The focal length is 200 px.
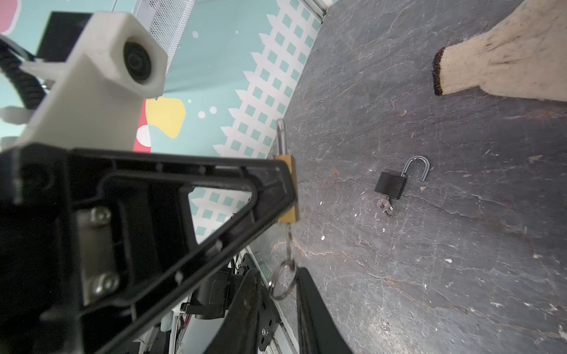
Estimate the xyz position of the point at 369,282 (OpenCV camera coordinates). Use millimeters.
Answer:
(118, 137, 256)

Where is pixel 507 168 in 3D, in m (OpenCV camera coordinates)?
(0.216, 0.000, 0.187)

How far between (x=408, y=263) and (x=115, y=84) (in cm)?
30.1

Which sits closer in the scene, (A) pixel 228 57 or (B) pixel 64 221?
(B) pixel 64 221

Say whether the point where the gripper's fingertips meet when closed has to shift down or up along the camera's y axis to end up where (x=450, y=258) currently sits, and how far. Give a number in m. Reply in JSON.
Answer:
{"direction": "down", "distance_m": 0.034}

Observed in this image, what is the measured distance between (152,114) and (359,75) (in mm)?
540

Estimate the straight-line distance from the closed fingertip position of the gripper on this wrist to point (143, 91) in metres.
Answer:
0.121

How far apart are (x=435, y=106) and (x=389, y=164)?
0.087 metres

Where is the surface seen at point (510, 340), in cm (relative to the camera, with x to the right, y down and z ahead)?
(18.1, 12.6, 15.6)

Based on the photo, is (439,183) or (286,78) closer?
(439,183)

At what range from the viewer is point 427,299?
204mm

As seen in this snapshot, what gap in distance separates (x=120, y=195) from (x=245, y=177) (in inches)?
1.90

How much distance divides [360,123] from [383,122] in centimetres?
4.5

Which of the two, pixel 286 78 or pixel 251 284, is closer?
pixel 251 284

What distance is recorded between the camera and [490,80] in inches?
8.38

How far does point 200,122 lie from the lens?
0.610 meters

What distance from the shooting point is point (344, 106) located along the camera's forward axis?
0.406m

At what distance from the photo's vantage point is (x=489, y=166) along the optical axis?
0.647 feet

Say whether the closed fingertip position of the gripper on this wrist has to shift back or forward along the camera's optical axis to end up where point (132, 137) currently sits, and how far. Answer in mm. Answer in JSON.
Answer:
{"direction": "forward", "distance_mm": 26}

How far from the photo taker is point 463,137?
22.3cm

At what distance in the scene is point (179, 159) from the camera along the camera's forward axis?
74 mm

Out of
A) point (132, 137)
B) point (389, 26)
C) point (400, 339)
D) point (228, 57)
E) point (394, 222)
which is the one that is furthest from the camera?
point (228, 57)

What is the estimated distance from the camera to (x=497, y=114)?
0.674 ft

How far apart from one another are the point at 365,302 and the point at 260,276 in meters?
0.263

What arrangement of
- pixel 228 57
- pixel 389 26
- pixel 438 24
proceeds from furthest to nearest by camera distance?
pixel 228 57, pixel 389 26, pixel 438 24

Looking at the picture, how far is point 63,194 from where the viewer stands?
6.7 cm

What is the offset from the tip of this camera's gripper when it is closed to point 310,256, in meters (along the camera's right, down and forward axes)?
(0.058, 0.094, 0.258)
